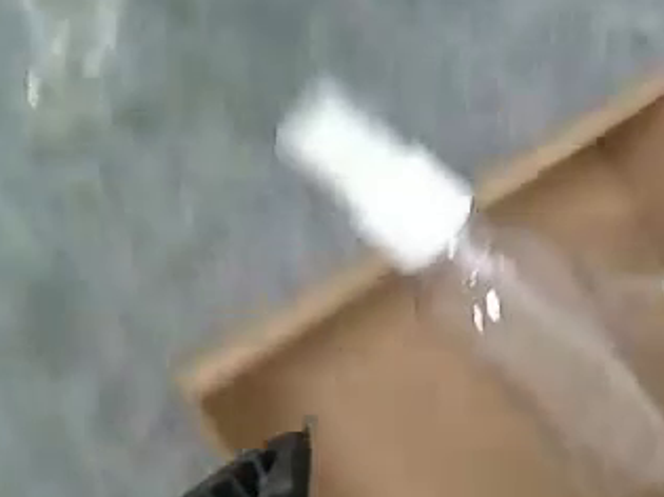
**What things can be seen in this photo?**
A clear item with a white top, an open brown box, a grey surface and a black gripper tip.

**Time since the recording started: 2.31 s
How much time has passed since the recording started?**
2.31 s have passed since the recording started.

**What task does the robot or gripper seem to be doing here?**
It seems to be picking up or placing a clear item with a white top at an open box.

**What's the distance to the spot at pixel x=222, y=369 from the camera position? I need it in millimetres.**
256 millimeters.

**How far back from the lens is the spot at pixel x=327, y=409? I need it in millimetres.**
The spot at pixel x=327, y=409 sits about 288 millimeters away.

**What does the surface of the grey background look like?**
It looks mottled, with blurry lighter and darker patches.

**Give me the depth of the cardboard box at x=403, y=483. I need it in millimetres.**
Its depth is about 292 millimeters.

